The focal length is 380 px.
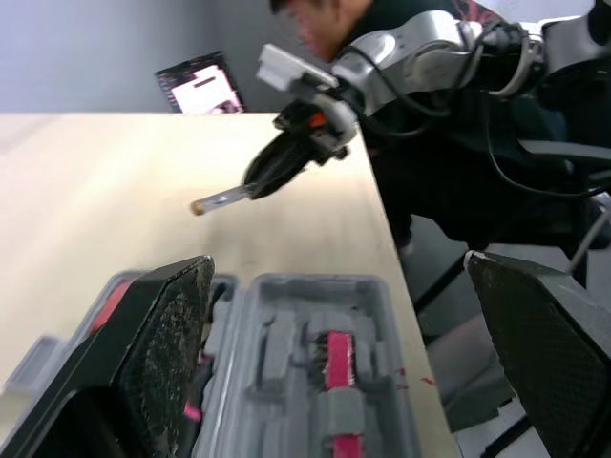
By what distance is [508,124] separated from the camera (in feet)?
2.59

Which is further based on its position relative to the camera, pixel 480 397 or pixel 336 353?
pixel 480 397

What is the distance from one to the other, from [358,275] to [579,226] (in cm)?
76.5

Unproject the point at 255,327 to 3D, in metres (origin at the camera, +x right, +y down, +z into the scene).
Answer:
(-0.041, 0.075, 0.290)

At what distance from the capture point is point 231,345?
0.894 feet

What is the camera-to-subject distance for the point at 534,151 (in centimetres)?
76.3

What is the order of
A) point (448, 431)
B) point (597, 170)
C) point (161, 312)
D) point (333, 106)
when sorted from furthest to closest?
1. point (597, 170)
2. point (333, 106)
3. point (448, 431)
4. point (161, 312)

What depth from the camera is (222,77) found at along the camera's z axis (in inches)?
42.26

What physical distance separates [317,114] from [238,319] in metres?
0.17

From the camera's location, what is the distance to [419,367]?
0.923 feet

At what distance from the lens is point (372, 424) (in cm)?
23.7

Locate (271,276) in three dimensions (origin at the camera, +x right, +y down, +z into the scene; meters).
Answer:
(-0.033, 0.040, 0.329)

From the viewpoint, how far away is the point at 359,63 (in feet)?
1.07

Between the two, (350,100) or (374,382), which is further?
(350,100)

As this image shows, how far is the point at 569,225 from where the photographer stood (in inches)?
33.93

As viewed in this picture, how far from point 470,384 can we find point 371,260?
17.4 cm

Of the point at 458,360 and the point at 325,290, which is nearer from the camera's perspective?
the point at 325,290

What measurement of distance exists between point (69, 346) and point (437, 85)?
37.1cm

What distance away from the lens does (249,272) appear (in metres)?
0.36

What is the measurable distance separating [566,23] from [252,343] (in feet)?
1.17

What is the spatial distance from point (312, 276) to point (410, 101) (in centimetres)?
18.6

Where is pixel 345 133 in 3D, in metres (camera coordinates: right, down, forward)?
(0.029, -0.080, 0.310)

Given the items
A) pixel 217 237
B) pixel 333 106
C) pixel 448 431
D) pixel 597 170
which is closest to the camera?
pixel 448 431
